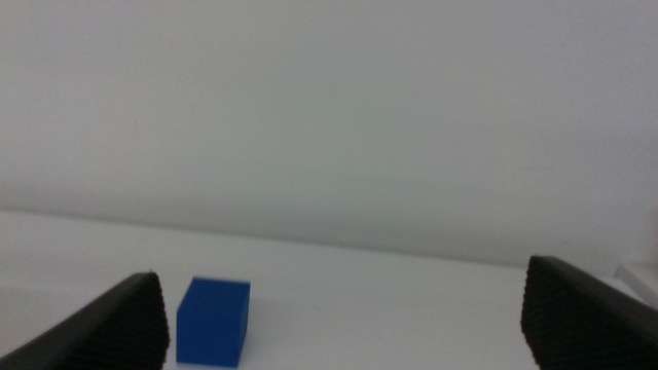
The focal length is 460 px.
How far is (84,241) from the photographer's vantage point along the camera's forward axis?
544 mm

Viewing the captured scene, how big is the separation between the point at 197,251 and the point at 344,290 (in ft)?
0.602

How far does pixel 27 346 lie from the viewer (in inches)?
3.34

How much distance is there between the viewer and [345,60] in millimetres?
581

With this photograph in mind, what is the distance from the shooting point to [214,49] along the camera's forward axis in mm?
576

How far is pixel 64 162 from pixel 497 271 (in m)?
0.593

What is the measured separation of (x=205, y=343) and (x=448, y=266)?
348 millimetres

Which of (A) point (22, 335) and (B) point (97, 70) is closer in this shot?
(A) point (22, 335)

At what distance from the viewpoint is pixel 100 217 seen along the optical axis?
65.4 cm

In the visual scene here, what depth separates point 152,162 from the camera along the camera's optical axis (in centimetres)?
62.8

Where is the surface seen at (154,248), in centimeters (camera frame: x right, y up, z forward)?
(-19.8, -7.2, 55.2)

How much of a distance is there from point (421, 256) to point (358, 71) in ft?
0.931

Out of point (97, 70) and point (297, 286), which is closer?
point (297, 286)

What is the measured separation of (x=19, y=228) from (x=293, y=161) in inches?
13.29

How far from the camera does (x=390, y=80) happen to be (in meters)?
0.591

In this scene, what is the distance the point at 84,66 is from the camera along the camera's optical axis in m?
0.582

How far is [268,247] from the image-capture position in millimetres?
592

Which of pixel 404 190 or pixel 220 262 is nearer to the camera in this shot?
pixel 220 262

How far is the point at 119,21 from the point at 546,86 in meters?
0.536

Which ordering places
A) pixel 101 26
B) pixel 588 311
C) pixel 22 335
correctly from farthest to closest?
pixel 101 26 > pixel 22 335 > pixel 588 311

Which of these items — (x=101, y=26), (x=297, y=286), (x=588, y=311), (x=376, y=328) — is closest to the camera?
(x=588, y=311)

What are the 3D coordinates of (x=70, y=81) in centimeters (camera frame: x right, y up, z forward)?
(-31.7, 13.3, 58.8)

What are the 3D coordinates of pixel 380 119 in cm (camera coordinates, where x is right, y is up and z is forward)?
(7.7, 8.9, 61.0)
